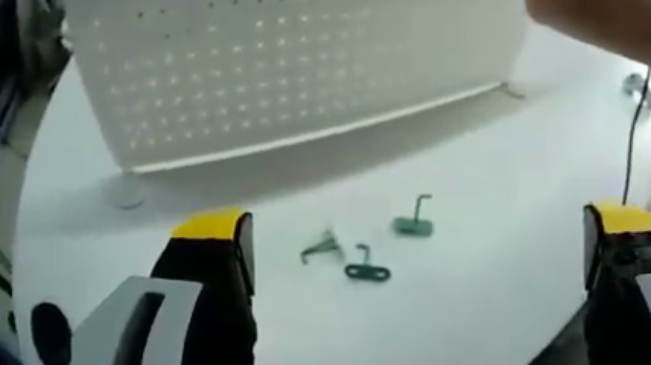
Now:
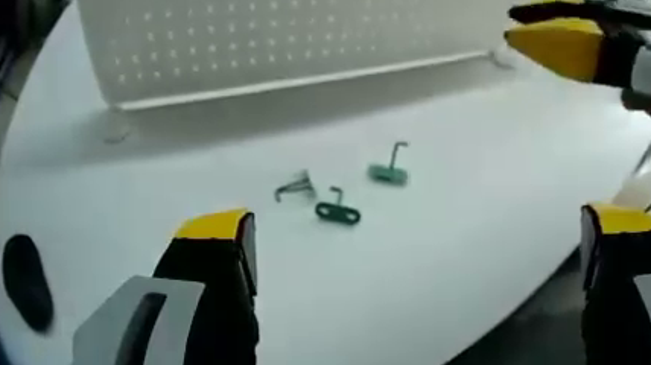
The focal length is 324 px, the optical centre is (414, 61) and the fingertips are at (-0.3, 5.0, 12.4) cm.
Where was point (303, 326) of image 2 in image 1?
out of view
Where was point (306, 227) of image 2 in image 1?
[335, 288]
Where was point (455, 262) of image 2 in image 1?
[485, 310]
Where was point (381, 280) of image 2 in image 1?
[413, 335]
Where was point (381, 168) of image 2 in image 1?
[405, 220]
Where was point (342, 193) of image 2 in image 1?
[369, 250]
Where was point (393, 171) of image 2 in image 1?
[417, 222]
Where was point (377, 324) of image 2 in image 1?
out of view
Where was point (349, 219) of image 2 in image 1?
[378, 277]
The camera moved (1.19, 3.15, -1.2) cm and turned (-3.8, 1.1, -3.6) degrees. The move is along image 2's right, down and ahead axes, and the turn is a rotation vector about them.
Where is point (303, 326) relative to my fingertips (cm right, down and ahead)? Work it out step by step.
Same point in image 1: out of view, so can't triangulate
Estimated depth ≈ 18.3 cm
Right of the camera ≈ -8.9 cm
Down from the camera ≈ 21.3 cm
From the fingertips = (right, down, depth) - fingertips = (-8.9, 21.3, 18.3) - (-0.3, 5.0, 12.4) = (-8.6, 16.3, 5.9) cm
If I closed now, would that point be between the fingertips? no
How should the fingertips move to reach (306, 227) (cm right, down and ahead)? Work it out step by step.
Same point in image 1: (335, 288)
Lens distortion: too large to triangulate
Estimated depth ≈ 26.7 cm
Right of the camera ≈ -10.3 cm
Down from the camera ≈ 15.8 cm
From the fingertips = (right, down, depth) - fingertips = (-10.3, 15.8, 26.7) - (-0.3, 5.0, 12.4) = (-10.0, 10.8, 14.3) cm
If I closed now, would that point be between the fingertips? no
